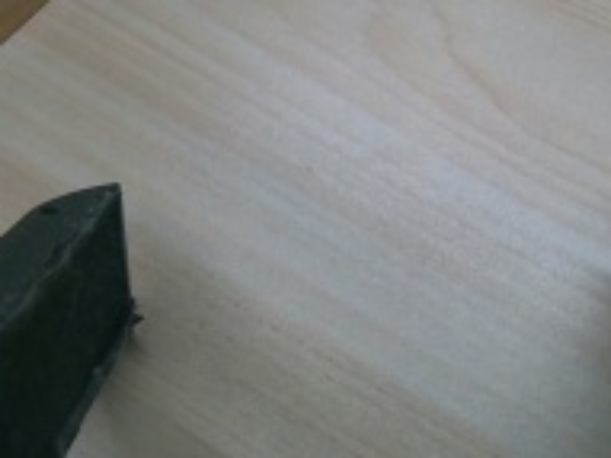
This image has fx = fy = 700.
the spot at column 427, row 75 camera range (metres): 0.12
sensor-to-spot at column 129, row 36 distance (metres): 0.13
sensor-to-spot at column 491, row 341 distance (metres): 0.10
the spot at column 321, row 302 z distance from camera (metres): 0.11
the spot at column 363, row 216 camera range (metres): 0.11
